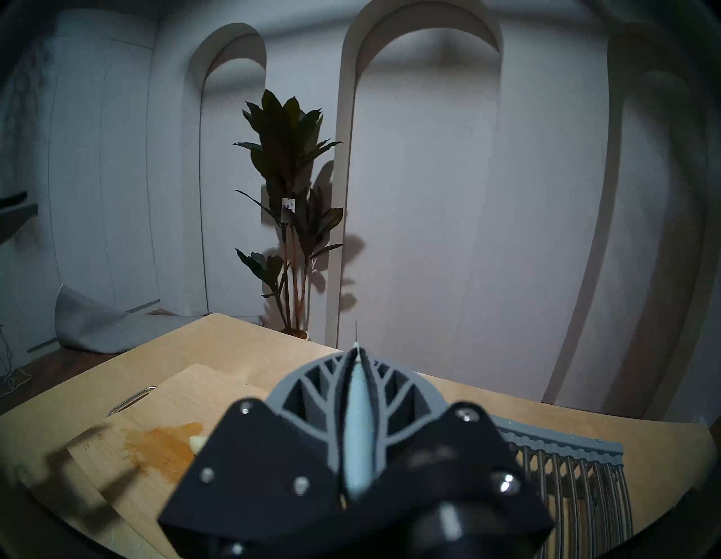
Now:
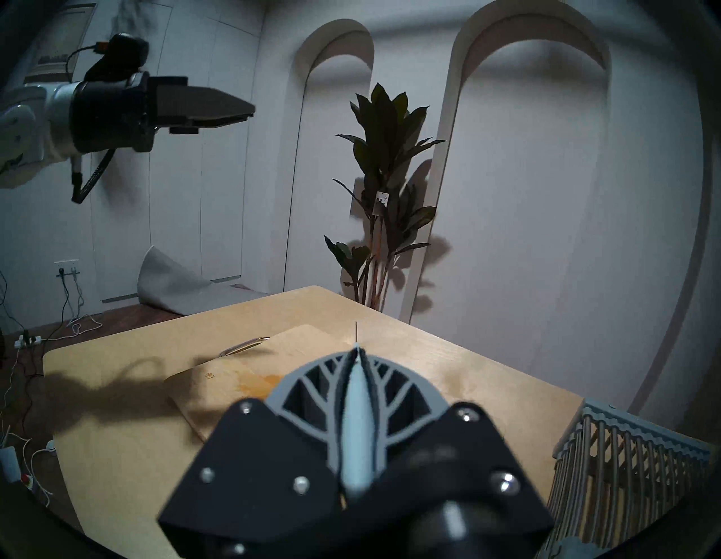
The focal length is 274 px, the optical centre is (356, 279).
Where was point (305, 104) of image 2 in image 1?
[203, 111]
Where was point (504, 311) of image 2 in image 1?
[422, 297]
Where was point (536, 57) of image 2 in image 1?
[429, 47]
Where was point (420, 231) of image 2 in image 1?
[332, 233]
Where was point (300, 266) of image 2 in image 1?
[220, 281]
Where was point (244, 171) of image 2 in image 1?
[147, 188]
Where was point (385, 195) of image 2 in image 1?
[292, 201]
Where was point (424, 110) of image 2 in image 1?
[317, 112]
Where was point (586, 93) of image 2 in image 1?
[479, 78]
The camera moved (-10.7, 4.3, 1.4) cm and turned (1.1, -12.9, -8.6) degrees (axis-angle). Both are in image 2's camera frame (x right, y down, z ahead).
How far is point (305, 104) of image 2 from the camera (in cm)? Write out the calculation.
Same point in image 1: (203, 111)
Lens distortion: too large to triangulate
Estimated depth ≈ 214.1 cm
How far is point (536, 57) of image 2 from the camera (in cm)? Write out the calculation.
Same point in image 1: (429, 47)
Lens distortion: too large to triangulate
Estimated depth ≈ 117.5 cm
